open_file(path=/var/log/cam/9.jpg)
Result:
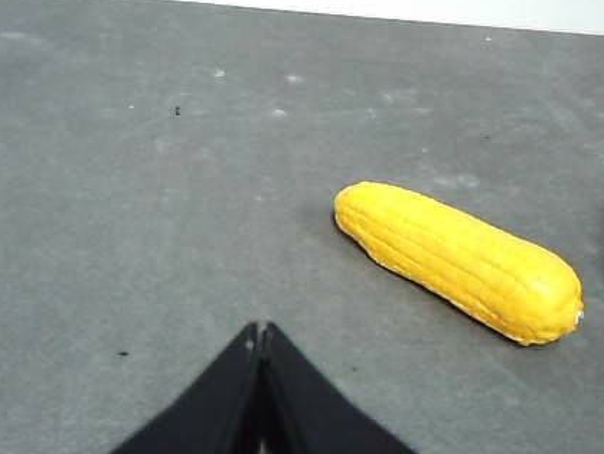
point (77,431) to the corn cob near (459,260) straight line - 18.4 cm
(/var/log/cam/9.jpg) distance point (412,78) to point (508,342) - 31.5 cm
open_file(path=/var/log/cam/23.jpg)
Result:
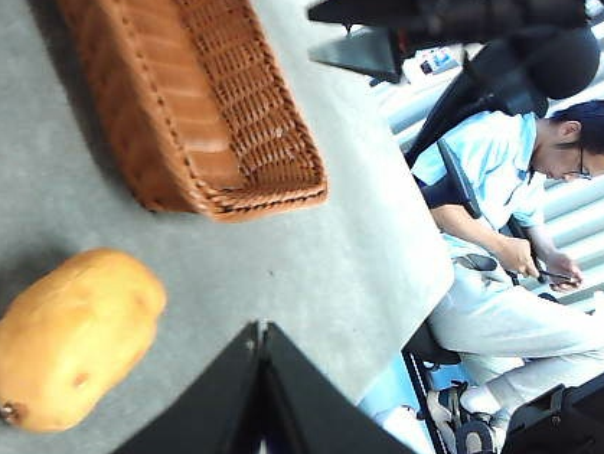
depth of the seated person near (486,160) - 183.0 cm
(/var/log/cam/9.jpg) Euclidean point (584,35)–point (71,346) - 65.8 cm
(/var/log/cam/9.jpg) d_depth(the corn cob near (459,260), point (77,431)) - 7.5 cm
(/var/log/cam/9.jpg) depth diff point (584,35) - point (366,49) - 10.9 cm
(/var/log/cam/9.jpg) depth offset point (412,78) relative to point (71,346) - 29.9 cm
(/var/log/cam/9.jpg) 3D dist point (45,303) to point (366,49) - 42.2 cm
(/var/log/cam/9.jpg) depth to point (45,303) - 29.0 cm
